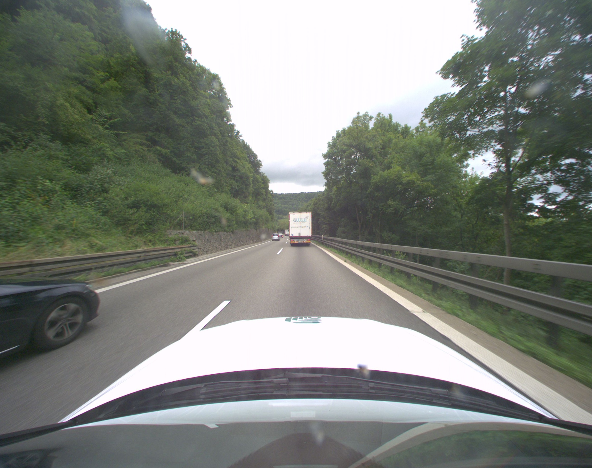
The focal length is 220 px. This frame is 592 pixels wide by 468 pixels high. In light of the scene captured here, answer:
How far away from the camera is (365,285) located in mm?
6566

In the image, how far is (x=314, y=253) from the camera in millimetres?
17198

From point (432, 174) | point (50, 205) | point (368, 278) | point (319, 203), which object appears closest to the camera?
point (368, 278)

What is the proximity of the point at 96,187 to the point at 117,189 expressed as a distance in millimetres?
2416

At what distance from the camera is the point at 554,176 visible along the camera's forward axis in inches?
407

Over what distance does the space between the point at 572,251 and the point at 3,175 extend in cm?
2188

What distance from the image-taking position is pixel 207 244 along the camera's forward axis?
1658 cm

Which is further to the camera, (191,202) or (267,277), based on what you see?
(191,202)

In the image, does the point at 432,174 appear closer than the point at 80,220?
No

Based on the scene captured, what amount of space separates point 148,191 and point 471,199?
63.3 feet

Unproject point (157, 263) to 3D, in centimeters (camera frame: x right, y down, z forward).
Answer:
(-670, 142, 1043)

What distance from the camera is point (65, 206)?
34.0 feet

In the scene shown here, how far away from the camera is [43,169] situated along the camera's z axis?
35.0 feet

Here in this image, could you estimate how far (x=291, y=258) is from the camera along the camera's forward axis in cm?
1366

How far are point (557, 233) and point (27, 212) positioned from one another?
71.2ft

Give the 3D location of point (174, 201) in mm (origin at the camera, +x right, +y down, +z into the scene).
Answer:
(-8898, -2201, 15699)

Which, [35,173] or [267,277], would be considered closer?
[267,277]

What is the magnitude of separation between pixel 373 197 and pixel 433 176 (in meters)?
6.67

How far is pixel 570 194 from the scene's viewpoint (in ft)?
33.3

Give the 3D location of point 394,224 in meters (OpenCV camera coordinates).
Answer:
(10.06, -0.84, 23.55)

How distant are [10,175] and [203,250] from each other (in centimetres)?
899

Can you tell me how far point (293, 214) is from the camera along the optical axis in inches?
960

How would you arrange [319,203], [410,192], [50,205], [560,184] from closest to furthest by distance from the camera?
1. [50,205]
2. [560,184]
3. [410,192]
4. [319,203]
